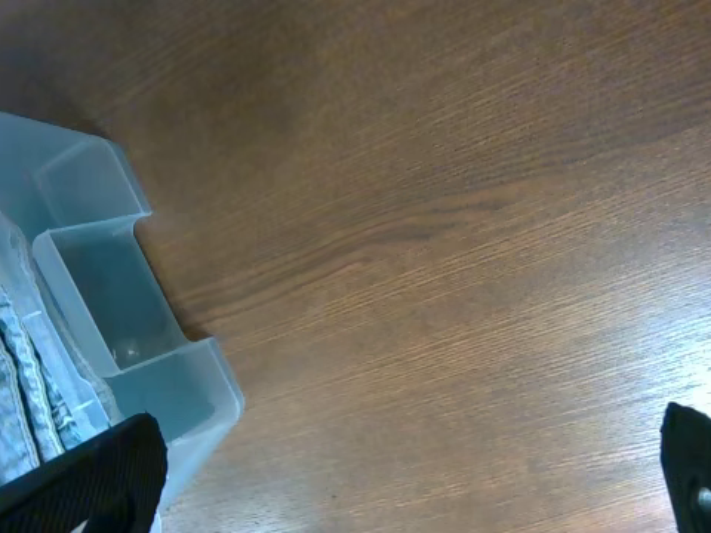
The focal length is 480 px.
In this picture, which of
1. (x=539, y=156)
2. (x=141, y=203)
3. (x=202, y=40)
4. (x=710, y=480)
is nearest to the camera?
(x=710, y=480)

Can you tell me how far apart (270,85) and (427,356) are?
0.711ft

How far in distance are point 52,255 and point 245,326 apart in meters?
0.136

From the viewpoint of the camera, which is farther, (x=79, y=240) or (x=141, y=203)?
(x=141, y=203)

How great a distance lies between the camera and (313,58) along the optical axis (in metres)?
0.324

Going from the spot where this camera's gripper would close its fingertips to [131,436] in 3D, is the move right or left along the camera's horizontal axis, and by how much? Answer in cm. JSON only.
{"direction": "left", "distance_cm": 4.6}

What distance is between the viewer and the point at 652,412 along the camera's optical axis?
29.8 centimetres

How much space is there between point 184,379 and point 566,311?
266 mm

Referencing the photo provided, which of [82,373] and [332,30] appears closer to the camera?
[82,373]

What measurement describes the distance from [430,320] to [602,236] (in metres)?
0.124

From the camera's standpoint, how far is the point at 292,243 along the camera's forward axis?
0.349 meters

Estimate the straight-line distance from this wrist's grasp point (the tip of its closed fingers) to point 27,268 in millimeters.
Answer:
234

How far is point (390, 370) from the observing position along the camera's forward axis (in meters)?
0.344

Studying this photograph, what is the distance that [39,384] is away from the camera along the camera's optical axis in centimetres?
28.4

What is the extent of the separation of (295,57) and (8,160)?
0.198 meters

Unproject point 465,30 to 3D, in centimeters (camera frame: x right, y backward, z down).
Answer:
(6.9, -29.4, -14.8)

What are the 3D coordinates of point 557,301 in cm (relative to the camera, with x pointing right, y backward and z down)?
(13.2, -30.4, 2.3)

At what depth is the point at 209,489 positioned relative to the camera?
0.405 m

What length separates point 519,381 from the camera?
1.049ft

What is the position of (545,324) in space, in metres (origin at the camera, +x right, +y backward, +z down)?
(0.126, -0.309, 0.039)

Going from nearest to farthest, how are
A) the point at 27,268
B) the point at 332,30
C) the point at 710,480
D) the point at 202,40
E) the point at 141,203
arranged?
1. the point at 710,480
2. the point at 27,268
3. the point at 332,30
4. the point at 202,40
5. the point at 141,203

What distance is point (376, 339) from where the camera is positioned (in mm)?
343

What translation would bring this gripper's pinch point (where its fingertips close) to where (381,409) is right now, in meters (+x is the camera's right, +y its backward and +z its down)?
(0.012, -0.256, 0.070)

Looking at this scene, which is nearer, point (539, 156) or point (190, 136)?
point (539, 156)

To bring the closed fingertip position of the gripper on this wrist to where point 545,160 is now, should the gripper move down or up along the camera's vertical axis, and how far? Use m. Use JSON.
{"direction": "up", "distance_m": 0.101}

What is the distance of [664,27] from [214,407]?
1.268 feet

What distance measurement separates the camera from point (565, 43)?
0.279 meters
